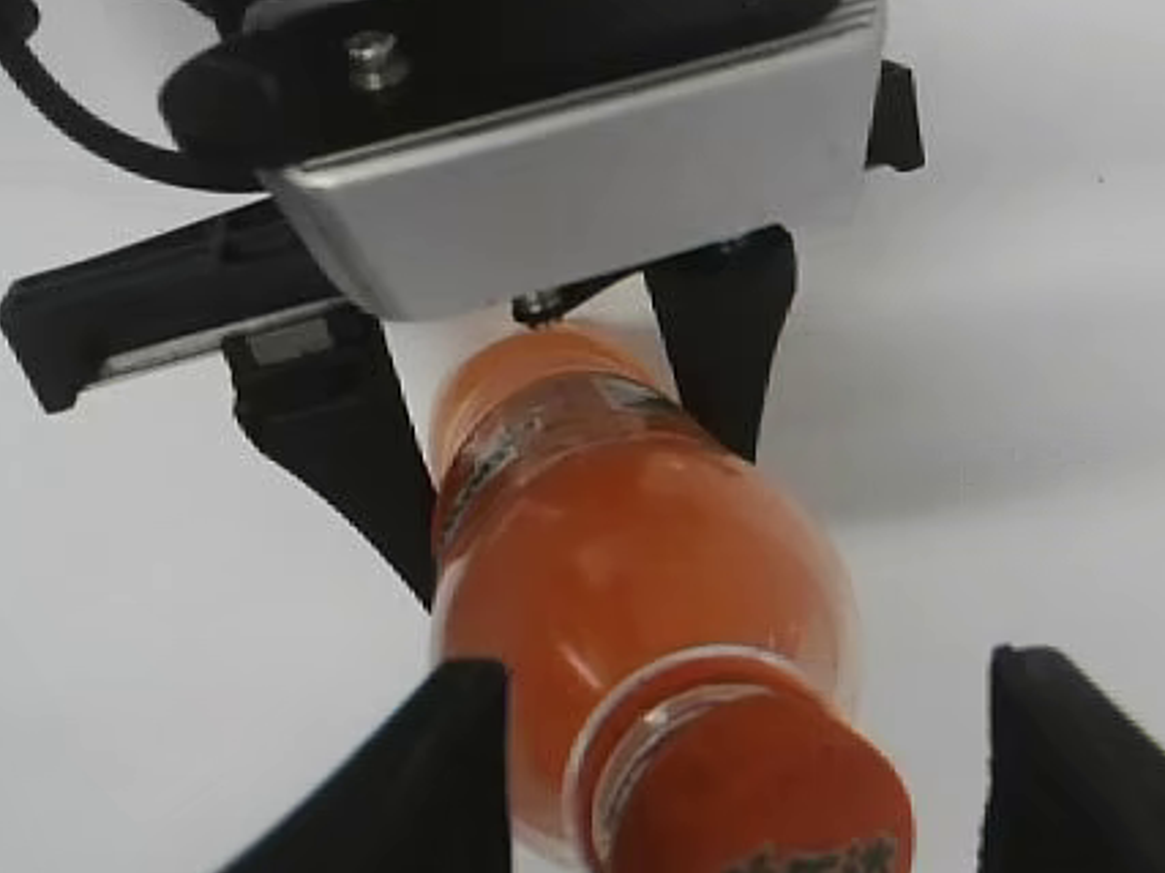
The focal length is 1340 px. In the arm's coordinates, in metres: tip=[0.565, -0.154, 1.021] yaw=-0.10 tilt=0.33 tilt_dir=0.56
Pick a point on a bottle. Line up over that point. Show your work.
Bottle: at (658, 598)
Where the gripper would land: (757, 763)
Offset right in the image ≈ -0.003 m
Offset up in the image ≈ 0.006 m
Image right, in the arm's axes = (cos(yaw), sin(yaw)) = (cos(-0.10), sin(-0.10)) = (0.995, -0.100)
Image up, in the arm's axes = (-sin(yaw), cos(yaw)) = (0.100, 0.995)
Move = offset right × image right + offset up × image up = -0.003 × (0.995, -0.100) + 0.006 × (0.100, 0.995) = (-0.002, 0.006) m
New position = tip + move = (0.565, -0.154) + (-0.002, 0.006) = (0.563, -0.148) m
Length of the move = √((-0.002)² + 0.006²) = 0.006 m
Lined up already (within 0.02 m)? 0.006 < 0.02, so yes
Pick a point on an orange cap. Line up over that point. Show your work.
Orange cap: at (759, 847)
Where the gripper would land: (757, 763)
Offset right in the image ≈ -0.003 m
Offset up in the image ≈ -0.004 m
Image right, in the arm's axes = (cos(yaw), sin(yaw)) = (cos(-0.10), sin(-0.10)) = (0.995, -0.100)
Image up, in the arm's axes = (-sin(yaw), cos(yaw)) = (0.100, 0.995)
Move = offset right × image right + offset up × image up = -0.003 × (0.995, -0.100) + (-0.004) × (0.100, 0.995) = (-0.003, -0.004) m
New position = tip + move = (0.565, -0.154) + (-0.003, -0.004) = (0.562, -0.158) m
Length of the move = √((-0.003)² + (-0.004)²) = 0.005 m
Lined up already (within 0.02 m)? 0.005 < 0.02, so yes
